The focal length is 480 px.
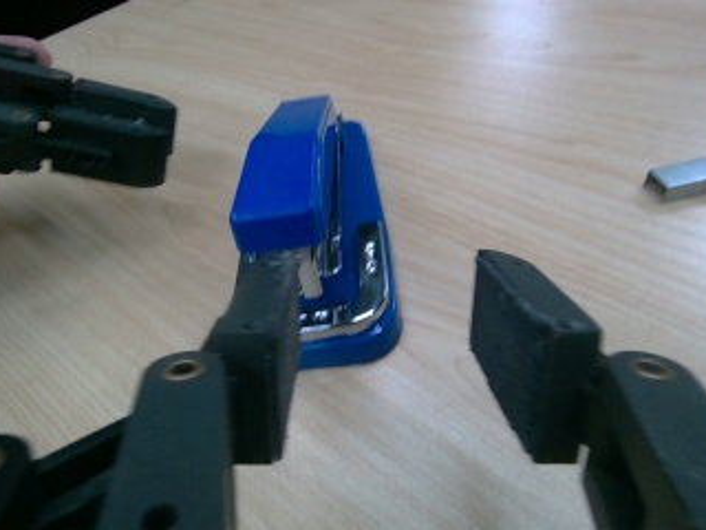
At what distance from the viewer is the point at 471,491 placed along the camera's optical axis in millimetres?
126

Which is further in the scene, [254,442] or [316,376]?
[316,376]

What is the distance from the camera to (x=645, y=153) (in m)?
0.209

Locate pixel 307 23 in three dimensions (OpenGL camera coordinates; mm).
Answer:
(-35, 189, -372)

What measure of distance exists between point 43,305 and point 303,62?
0.219 m

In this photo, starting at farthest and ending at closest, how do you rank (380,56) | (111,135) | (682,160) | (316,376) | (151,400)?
(380,56) > (682,160) > (111,135) > (316,376) > (151,400)

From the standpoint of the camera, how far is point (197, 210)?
0.227 m

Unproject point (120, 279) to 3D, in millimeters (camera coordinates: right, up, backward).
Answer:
(-100, -6, -204)

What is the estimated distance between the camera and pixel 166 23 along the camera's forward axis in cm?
42.1

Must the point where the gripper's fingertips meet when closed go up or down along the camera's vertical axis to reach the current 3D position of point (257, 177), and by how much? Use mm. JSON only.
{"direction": "up", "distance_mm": 31}

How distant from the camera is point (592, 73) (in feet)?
0.856

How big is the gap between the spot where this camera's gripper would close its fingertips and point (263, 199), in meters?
0.040

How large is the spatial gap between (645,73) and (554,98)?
52 mm

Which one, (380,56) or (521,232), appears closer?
(521,232)

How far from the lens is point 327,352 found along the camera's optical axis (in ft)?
0.509

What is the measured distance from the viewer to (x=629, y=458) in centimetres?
6.0

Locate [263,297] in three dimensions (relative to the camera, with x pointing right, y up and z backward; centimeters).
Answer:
(-1.5, -0.5, -8.0)

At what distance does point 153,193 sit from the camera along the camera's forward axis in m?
0.243

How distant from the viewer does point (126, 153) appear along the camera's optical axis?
186mm

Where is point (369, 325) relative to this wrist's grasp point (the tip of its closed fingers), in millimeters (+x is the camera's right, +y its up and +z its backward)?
(-3, -13, -42)

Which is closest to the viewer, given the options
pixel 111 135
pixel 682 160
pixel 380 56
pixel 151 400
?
pixel 151 400

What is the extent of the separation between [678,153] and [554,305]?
0.176 metres

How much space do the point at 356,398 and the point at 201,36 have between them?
350 millimetres

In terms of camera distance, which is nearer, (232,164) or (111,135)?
(111,135)

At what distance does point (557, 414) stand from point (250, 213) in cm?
8.2

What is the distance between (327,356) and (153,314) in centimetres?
7.7

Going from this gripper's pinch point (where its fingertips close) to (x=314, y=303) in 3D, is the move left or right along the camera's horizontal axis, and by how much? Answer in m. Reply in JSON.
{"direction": "left", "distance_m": 0.021}
